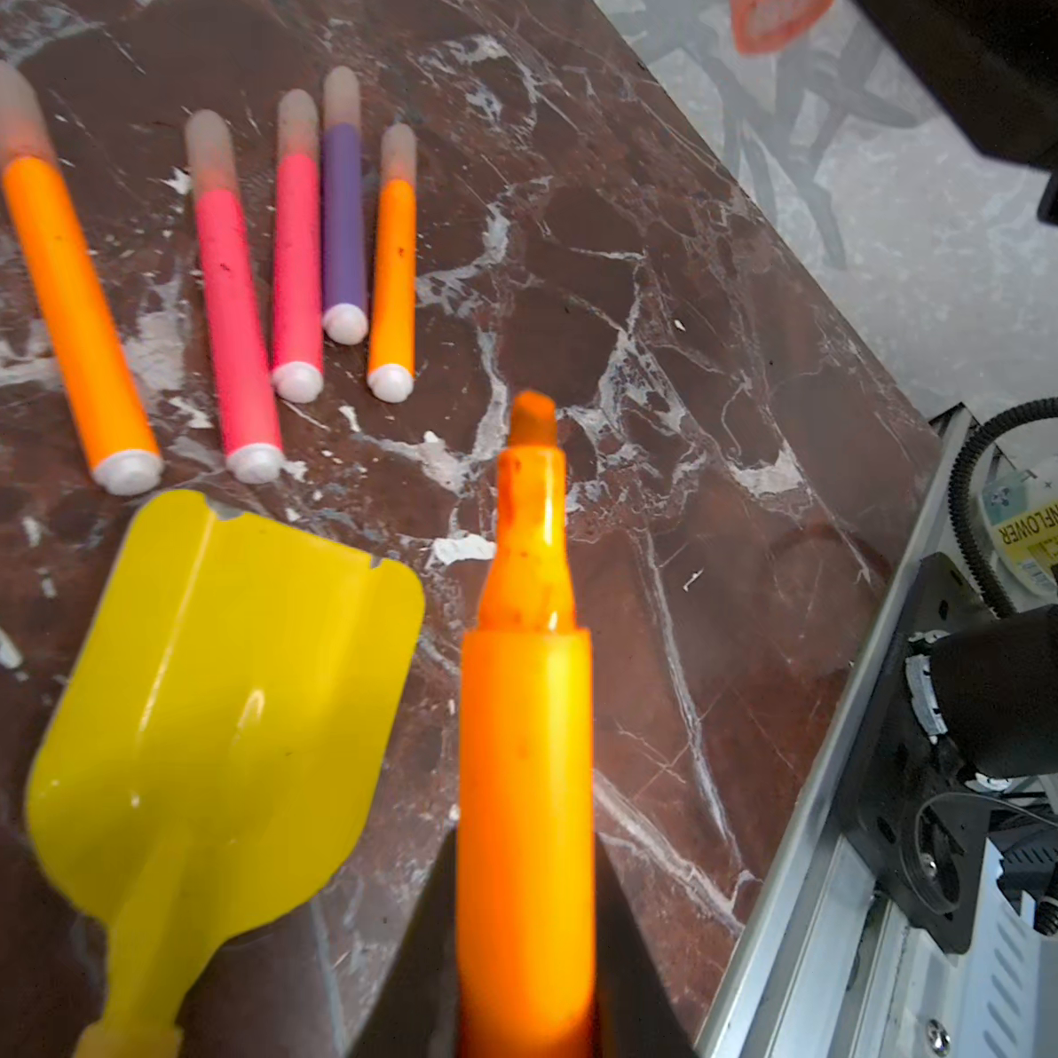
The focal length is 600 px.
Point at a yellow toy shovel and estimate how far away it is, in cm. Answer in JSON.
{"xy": [206, 767], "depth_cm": 13.9}
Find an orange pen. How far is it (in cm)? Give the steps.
Location: (525, 712)
Edges: (460, 725), (592, 725)
Size in pixels = 592 − 460 = 132 px
Actual size ≈ 1.4 cm
Depth = focal length × actual size ÷ size in pixels = 600 × 1.4 ÷ 132 = 6.4 cm
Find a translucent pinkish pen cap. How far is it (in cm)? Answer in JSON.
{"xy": [5, 98], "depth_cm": 17.7}
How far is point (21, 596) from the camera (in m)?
0.142
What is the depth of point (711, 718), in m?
0.232
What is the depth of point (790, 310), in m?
0.419
